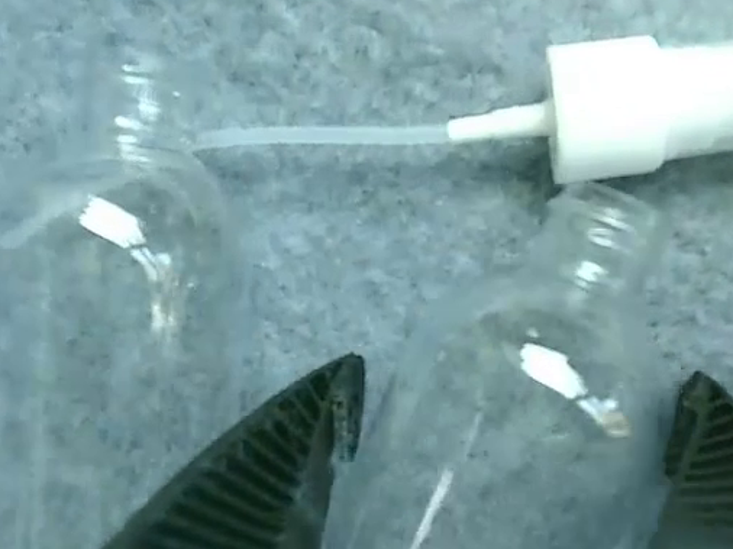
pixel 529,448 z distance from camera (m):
0.120
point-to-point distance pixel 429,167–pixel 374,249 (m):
0.019
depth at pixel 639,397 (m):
0.116
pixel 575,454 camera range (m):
0.118
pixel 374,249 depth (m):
0.124
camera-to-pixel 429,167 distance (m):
0.121
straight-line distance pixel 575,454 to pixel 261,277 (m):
0.068
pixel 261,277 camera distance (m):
0.129
